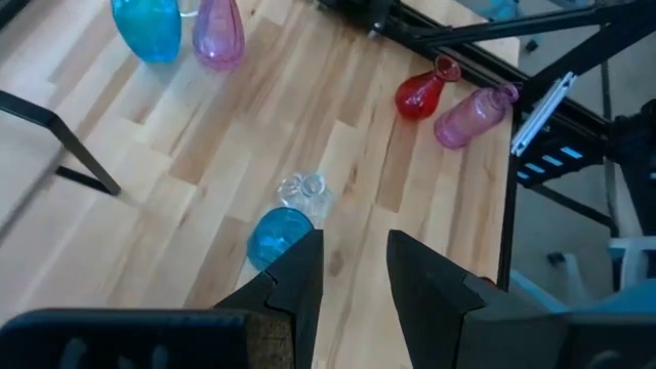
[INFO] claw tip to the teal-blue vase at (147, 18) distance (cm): 38.5
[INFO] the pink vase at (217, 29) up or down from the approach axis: up
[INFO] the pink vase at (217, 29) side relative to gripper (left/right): left
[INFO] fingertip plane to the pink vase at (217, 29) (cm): 35.6
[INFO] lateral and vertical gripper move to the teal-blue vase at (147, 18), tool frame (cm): left 21.1, up 10.6
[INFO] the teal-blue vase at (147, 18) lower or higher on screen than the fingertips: higher
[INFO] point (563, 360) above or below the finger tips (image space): below
